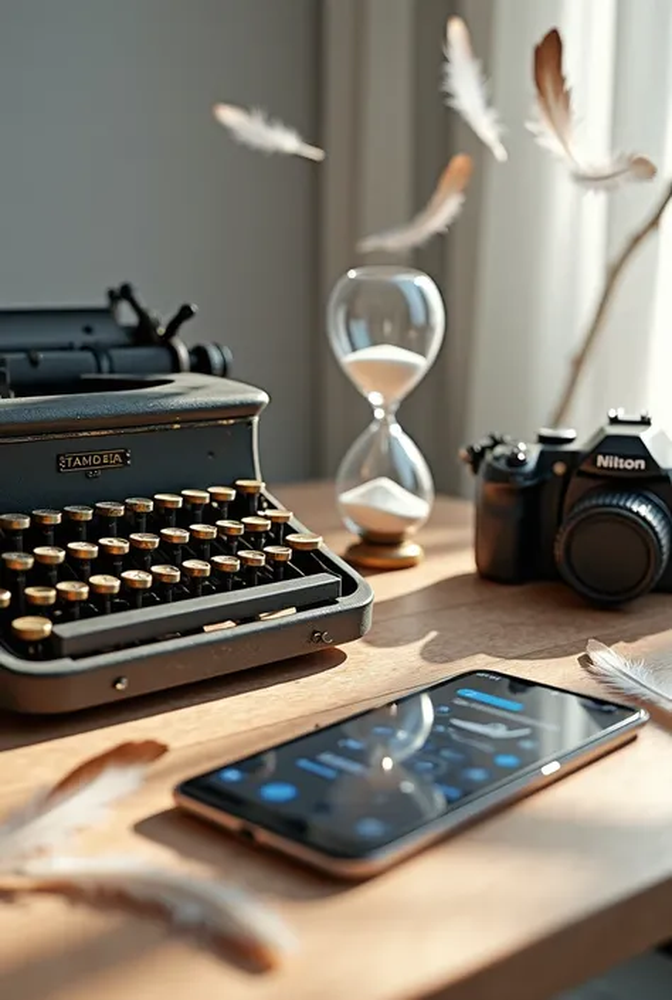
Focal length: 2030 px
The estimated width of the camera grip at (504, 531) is 1.0 inches.
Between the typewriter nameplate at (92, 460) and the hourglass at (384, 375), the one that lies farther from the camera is the hourglass.
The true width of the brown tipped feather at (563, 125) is 0.7 inches.
